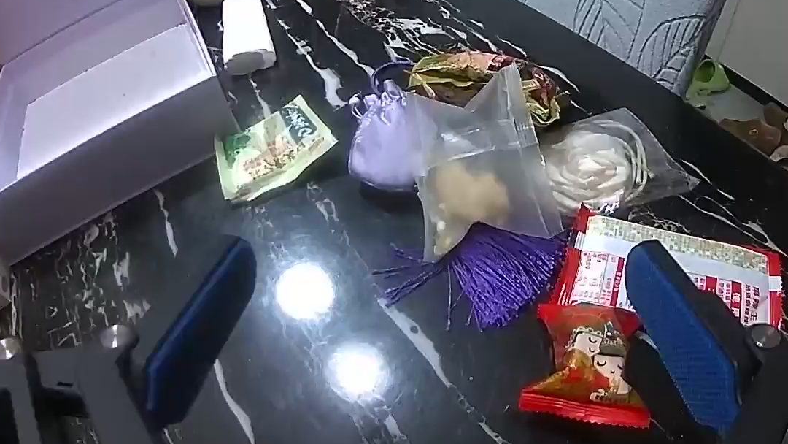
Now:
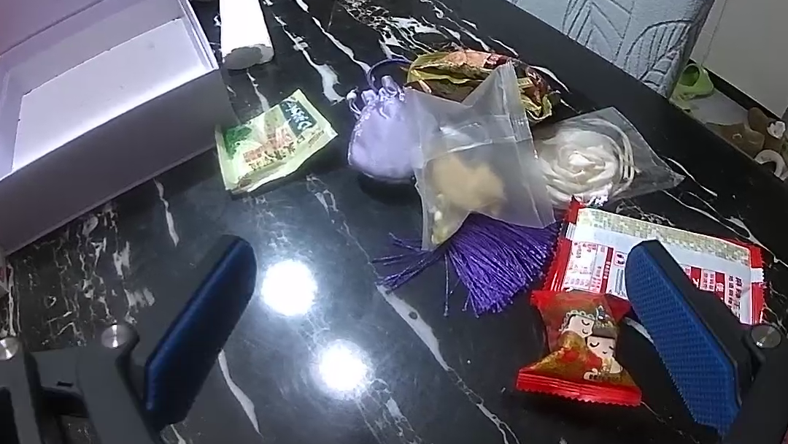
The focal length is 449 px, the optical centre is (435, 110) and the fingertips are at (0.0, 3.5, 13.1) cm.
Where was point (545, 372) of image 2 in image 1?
[549, 392]
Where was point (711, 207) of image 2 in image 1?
[727, 211]
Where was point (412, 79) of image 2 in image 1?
[415, 83]
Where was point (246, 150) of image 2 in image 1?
[246, 159]
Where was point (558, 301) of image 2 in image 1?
[565, 316]
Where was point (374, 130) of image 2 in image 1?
[374, 136]
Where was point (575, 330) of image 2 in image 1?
[582, 348]
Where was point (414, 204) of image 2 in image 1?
[416, 213]
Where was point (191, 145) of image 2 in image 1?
[191, 154]
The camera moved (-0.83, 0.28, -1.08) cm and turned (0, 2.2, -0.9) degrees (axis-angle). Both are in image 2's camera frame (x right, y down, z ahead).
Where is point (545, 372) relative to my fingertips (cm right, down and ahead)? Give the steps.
In image 1: (549, 392)
Lens distortion: too large to triangulate
Depth by eye ≈ 15.8 cm
Right of the camera ≈ 4.5 cm
Down from the camera ≈ 10.8 cm
From the fingertips = (right, down, depth) − fingertips = (4.5, 10.8, 15.8) − (0.0, 3.5, 13.1) = (4.5, 7.3, 2.7) cm
Would closing now pinch that exact spot? no
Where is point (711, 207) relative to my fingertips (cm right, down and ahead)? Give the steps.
In image 1: (727, 211)
Lens distortion: too large to triangulate
Depth by eye ≈ 25.2 cm
Right of the camera ≈ 18.3 cm
Down from the camera ≈ 6.4 cm
From the fingertips = (right, down, depth) − fingertips = (18.3, 6.4, 25.2) − (0.0, 3.5, 13.1) = (18.3, 2.9, 12.1) cm
Would closing now pinch that exact spot? no
